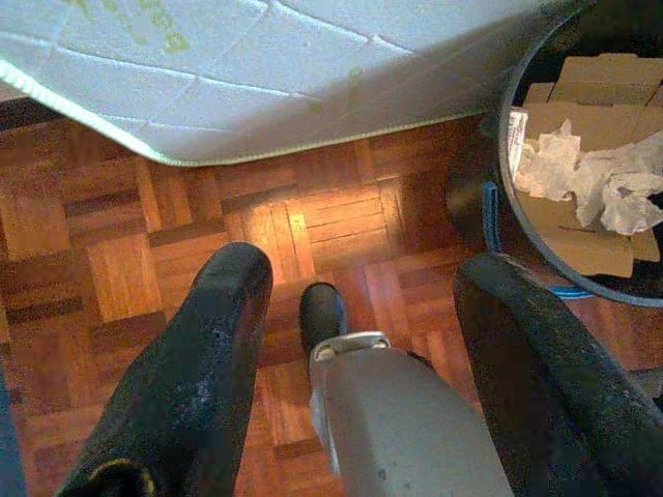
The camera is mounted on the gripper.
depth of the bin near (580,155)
Roughly 51.4 centimeters.
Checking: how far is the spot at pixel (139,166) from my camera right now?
Looks like 65.3 centimeters.
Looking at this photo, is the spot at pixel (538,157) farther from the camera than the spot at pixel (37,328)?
No
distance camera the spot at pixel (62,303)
65.8 centimeters from the camera.
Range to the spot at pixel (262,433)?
About 65.4 centimeters.
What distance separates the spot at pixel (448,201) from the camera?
That's 62.4 centimeters.
